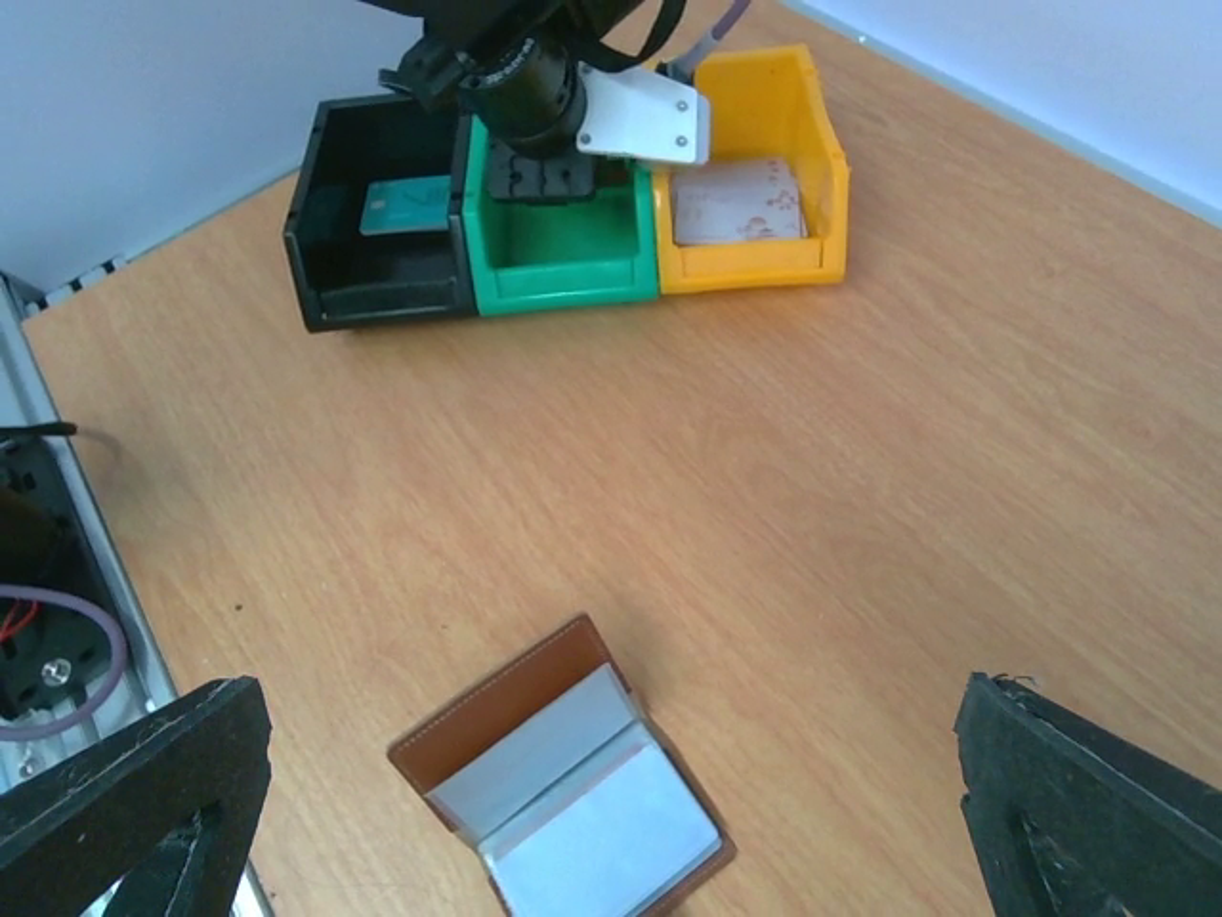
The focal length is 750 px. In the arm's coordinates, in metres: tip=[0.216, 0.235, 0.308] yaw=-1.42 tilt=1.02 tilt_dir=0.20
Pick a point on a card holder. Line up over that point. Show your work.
Card holder: pixel (499, 755)
Spot straight below the gripper: (670, 871)
Gap right in the image ≈ -0.072 m
Gap up in the image ≈ 0.043 m
Image right, in the arm's axes = (cos(yaw), sin(yaw)) = (cos(-1.42), sin(-1.42)) = (0.150, -0.989)
Image up, in the arm's axes = (-sin(yaw), cos(yaw)) = (0.989, 0.150)
Move = gap right × image right + gap up × image up = -0.072 × (0.150, -0.989) + 0.043 × (0.989, 0.150) = (0.032, 0.078) m
New position = tip + move = (0.216, 0.235) + (0.032, 0.078) = (0.248, 0.313) m
Length of the move = √(0.032² + 0.078²) = 0.084 m
Lined up before the move (within 0.02 m)? 0.084 ≥ 0.02, so no
